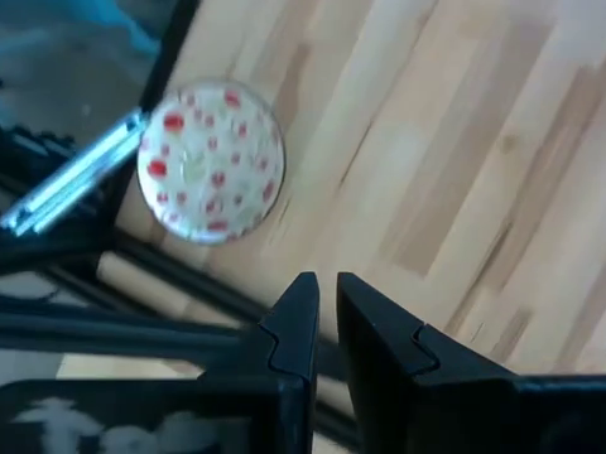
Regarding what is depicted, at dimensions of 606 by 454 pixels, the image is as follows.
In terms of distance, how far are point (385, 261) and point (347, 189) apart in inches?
2.63

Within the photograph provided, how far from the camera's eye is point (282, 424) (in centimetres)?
3.5

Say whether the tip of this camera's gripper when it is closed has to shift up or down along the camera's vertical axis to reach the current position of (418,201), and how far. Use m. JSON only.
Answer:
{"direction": "up", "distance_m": 0.039}

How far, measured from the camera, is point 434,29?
0.322 m

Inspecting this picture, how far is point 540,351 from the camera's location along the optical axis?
1.060 ft

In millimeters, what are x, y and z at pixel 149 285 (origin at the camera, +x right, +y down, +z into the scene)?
(-139, 53, 371)

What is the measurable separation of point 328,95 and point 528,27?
15.8 cm

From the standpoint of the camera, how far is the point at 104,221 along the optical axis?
1.227 ft

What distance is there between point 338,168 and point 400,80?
8.5cm

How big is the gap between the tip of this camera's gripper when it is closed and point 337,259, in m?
0.238

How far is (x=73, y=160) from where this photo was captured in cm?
32.9

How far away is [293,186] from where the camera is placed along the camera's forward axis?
349 mm

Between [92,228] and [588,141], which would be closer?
[588,141]

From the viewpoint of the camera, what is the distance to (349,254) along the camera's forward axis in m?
0.344

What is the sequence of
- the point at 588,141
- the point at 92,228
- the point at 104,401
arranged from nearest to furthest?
the point at 104,401 → the point at 588,141 → the point at 92,228

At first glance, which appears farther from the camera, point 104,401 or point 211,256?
point 211,256

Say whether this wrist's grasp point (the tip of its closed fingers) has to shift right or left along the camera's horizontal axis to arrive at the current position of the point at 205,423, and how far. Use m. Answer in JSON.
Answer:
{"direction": "left", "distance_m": 0.017}

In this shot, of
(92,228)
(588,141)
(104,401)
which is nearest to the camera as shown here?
(104,401)

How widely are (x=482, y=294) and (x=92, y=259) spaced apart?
0.331 meters

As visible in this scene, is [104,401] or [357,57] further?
[357,57]

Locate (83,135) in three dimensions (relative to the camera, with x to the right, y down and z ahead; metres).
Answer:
(-0.207, -0.087, 0.383)

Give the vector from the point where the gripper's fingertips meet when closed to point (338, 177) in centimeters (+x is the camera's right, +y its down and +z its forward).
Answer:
(2.1, -5.9, 23.3)

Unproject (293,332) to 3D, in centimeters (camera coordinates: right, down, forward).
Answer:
(-0.2, 1.9, 7.3)

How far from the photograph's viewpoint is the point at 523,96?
31.4 cm

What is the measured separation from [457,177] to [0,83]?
1.440 ft

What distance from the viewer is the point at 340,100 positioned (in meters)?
0.338
